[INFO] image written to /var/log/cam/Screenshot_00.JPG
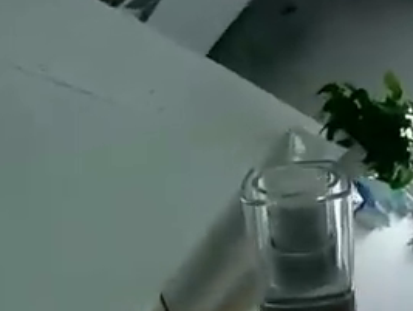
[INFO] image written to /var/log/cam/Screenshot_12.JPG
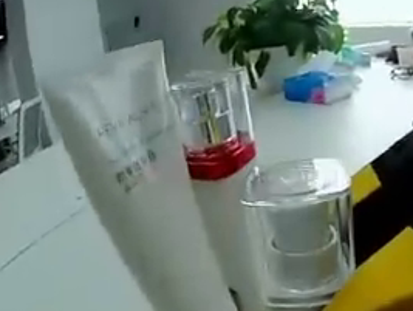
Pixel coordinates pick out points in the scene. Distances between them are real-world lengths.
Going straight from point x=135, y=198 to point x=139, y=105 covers 4cm.
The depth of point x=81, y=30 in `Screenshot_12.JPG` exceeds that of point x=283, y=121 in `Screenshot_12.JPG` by 208cm.
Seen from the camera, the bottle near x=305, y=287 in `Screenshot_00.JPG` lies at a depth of 8cm.
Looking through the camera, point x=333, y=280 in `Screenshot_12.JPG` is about 7cm away.
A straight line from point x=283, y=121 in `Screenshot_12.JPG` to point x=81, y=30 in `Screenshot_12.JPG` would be 269cm long.
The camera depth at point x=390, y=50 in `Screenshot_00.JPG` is 237cm.
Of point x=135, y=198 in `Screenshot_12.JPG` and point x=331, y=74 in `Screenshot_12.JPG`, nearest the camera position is point x=135, y=198 in `Screenshot_12.JPG`.
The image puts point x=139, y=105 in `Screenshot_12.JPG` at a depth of 13cm.
